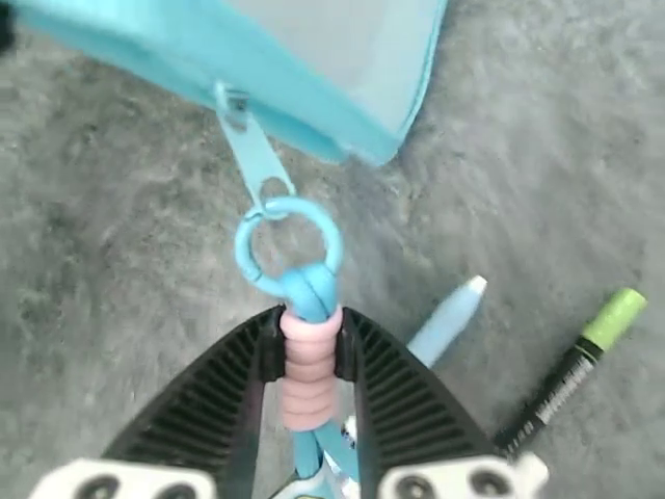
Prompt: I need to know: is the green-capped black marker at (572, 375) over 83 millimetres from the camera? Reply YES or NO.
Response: YES

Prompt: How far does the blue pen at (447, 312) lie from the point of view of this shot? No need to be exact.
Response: In camera coordinates, the blue pen at (447, 312) has a depth of 171 millimetres.

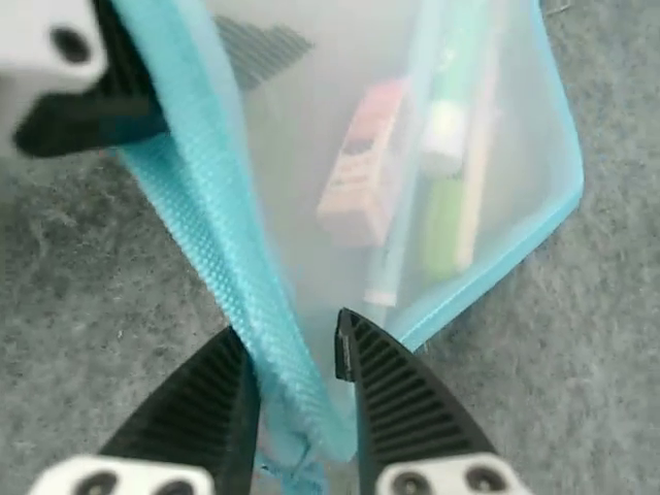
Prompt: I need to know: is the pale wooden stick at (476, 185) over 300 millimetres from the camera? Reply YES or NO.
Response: NO

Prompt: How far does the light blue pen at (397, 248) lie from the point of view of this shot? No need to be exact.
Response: In camera coordinates, the light blue pen at (397, 248) has a depth of 198 millimetres.

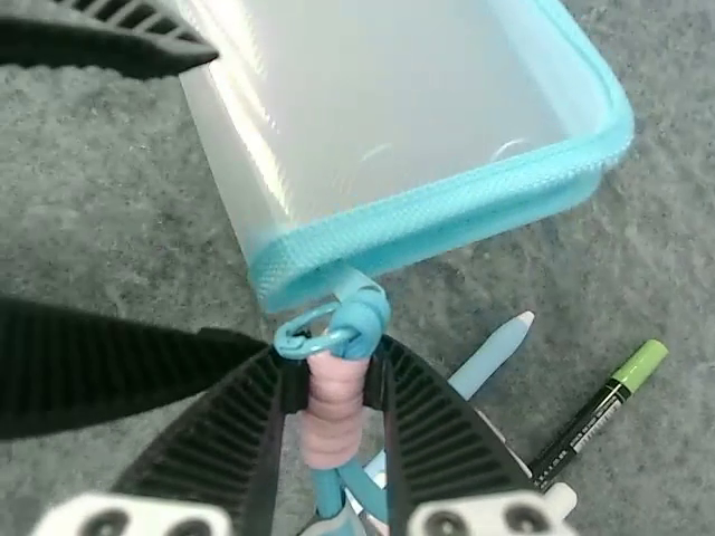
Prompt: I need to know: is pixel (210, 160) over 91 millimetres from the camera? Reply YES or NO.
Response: YES

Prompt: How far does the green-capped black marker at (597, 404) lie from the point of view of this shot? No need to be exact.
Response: In camera coordinates, the green-capped black marker at (597, 404) has a depth of 212 millimetres.

